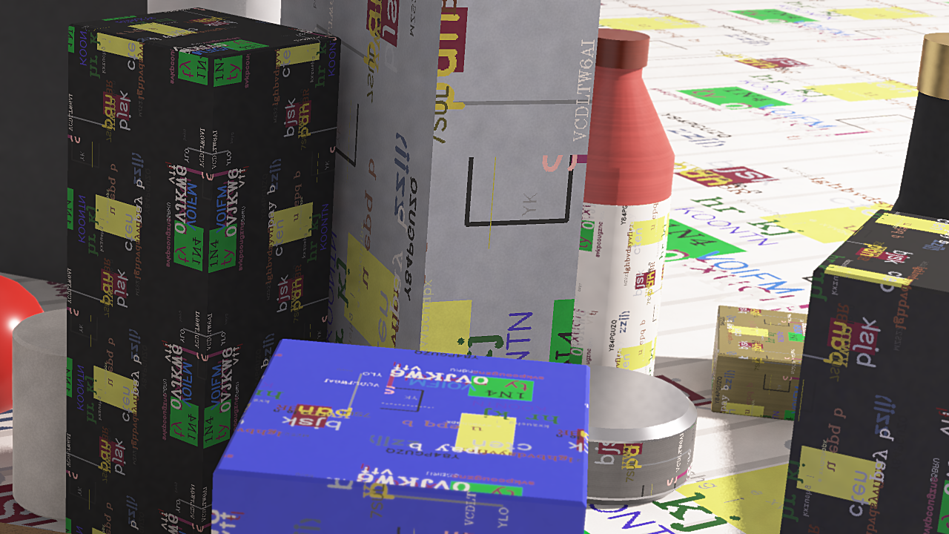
What distance separates the surface at [29, 409] from the camera? Report lengths in inches. A rough figure will do. -> 29 inches
Which is more close to camera, the surface at [694, 345] or the surface at [522, 423]? -> The surface at [522, 423]
Tell me the distance between the camera and the surface at [574, 357]. Report lengths in inches. A rough figure will do. -> 35 inches
How far off is the surface at [130, 458] from whoever took this picture? Report lengths in inches. A rough figure will do. -> 27 inches
Camera distance of the surface at [791, 15]? Report lengths in inches. A rough figure will do. -> 83 inches
distance from camera to the surface at [885, 198]? Report lengths in inches. A rough figure will do. -> 53 inches
Please give distance of the surface at [574, 357] from the surface at [29, 409]. Report lengths in inches. A rough figure will do. -> 10 inches
How far do you reckon the surface at [791, 15] is from the surface at [694, 345]? Report lengths in inches. A rough figure will do. -> 46 inches
